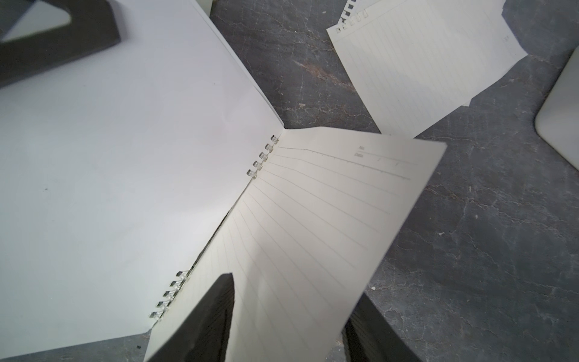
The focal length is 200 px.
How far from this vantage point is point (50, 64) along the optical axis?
8.9 centimetres

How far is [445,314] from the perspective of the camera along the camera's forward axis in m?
0.220

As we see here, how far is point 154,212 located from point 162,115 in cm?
6.5

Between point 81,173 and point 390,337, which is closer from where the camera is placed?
point 390,337

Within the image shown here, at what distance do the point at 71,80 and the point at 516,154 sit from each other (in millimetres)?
417

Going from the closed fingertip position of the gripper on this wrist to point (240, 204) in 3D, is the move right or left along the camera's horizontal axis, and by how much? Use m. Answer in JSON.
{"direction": "left", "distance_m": 0.040}

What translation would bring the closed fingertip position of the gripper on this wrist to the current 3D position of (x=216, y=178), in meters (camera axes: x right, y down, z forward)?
(-0.056, -0.049, 0.067)

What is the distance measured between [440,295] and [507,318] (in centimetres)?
8.4

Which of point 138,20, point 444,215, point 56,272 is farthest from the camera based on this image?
point 444,215

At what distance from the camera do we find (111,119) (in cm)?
11.4

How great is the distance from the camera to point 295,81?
22.5 cm

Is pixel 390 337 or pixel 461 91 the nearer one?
pixel 390 337

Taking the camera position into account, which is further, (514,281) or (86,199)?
(514,281)

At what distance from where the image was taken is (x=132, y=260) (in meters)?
0.149

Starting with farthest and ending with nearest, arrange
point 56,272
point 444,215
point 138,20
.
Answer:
point 444,215, point 56,272, point 138,20

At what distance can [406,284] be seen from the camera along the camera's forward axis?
0.716ft

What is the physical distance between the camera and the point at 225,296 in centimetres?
8.4

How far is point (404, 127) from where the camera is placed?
9.22 inches

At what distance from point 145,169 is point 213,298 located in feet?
0.318

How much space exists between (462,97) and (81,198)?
37.4 centimetres

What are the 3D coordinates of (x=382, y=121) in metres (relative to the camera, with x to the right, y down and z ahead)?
(0.112, -0.058, 0.232)

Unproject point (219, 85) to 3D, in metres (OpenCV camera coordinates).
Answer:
(-0.044, -0.058, 0.139)

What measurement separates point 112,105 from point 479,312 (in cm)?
37.5

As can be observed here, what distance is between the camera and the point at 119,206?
0.132 meters

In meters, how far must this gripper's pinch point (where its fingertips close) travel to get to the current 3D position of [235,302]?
0.043

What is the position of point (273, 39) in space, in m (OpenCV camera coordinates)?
(-0.012, -0.142, 0.227)

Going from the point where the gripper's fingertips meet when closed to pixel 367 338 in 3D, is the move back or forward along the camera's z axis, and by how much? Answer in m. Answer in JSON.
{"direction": "back", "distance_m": 0.031}
